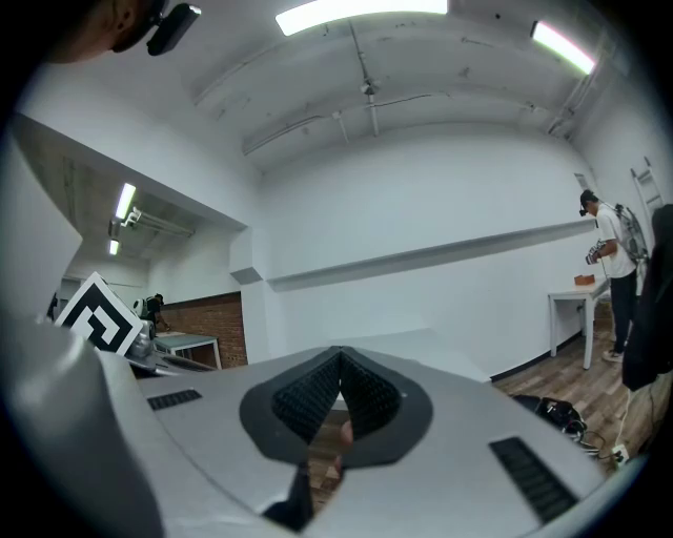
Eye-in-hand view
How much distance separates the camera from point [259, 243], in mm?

Close to 1771 mm.

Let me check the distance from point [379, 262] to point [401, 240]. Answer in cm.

approx 31.5 cm

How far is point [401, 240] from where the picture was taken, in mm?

I'd estimate 1407 mm.

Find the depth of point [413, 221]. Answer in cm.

It's roughly 139.4 cm from the lens.

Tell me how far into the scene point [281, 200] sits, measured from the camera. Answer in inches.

Looks like 73.9 in.

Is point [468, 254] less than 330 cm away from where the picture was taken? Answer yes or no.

Yes

